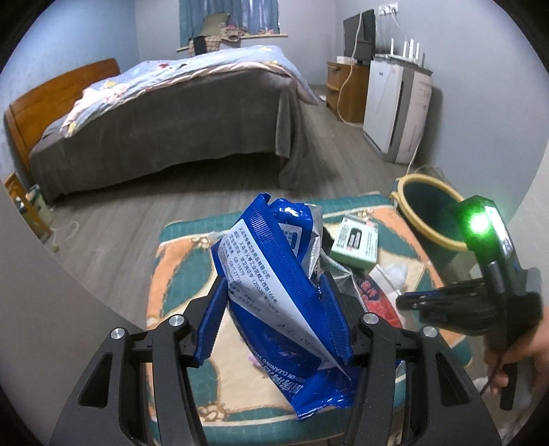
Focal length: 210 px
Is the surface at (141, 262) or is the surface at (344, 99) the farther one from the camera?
That's the surface at (344, 99).
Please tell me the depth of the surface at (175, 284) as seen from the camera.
About 32.6cm.
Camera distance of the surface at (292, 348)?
That's 10.4cm.
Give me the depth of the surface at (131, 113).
I'd say 67.5cm.
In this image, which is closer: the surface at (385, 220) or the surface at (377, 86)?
Should be the surface at (385, 220).
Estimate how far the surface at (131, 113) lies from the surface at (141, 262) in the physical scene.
About 64.9cm.
